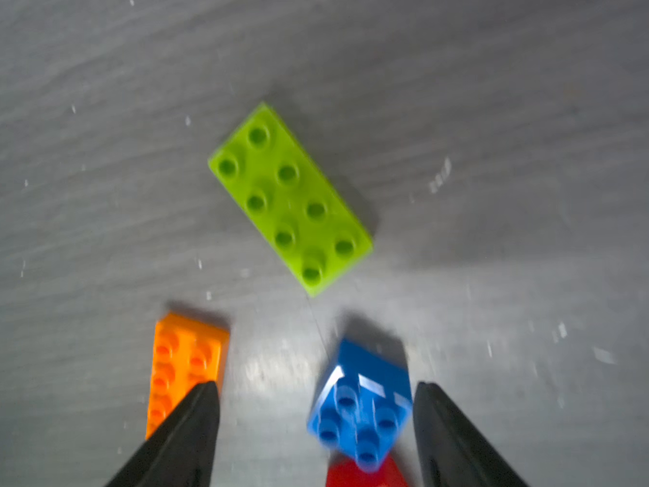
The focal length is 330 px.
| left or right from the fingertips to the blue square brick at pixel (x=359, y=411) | Right |
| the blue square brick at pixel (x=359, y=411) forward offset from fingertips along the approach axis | 1.5 cm |
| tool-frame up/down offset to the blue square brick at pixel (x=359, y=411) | 2.8 cm down |
